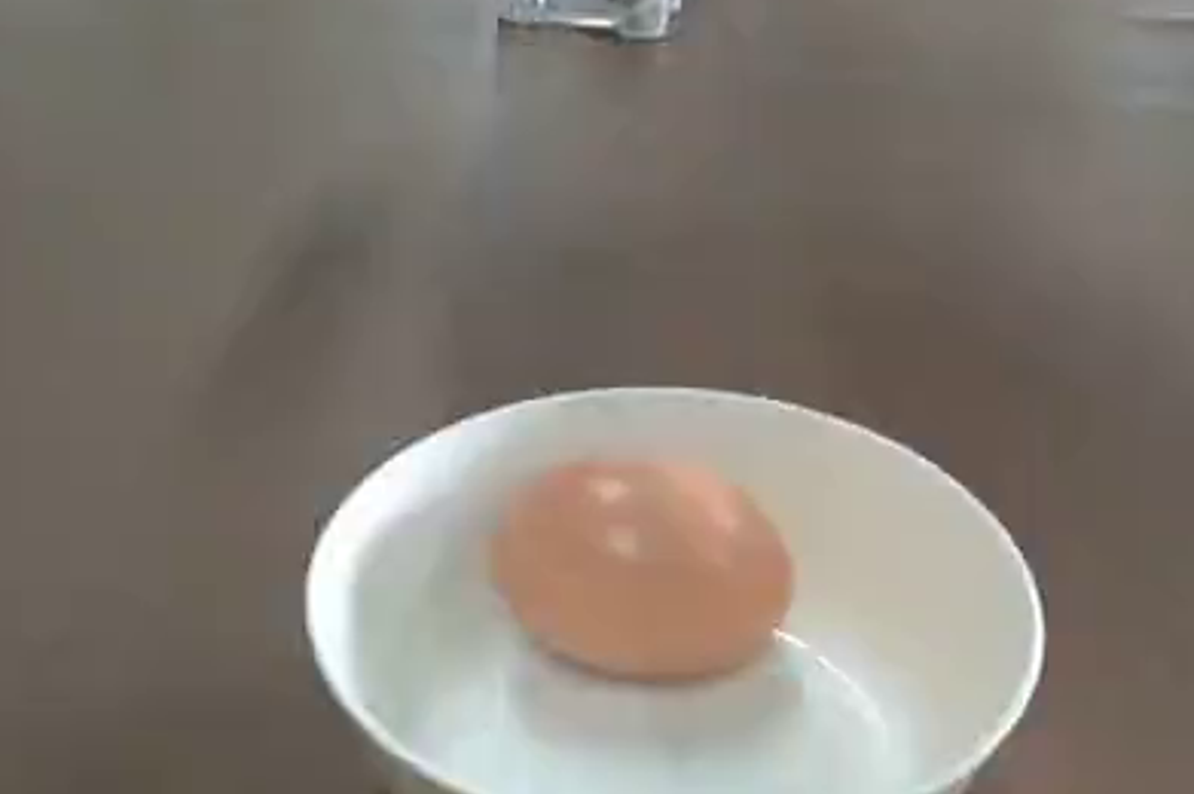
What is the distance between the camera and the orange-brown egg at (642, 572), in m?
0.208 m.

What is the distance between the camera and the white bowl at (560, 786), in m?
0.203 m.

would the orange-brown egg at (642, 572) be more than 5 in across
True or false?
False.

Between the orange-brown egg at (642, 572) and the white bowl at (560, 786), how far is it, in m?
0.039 m.

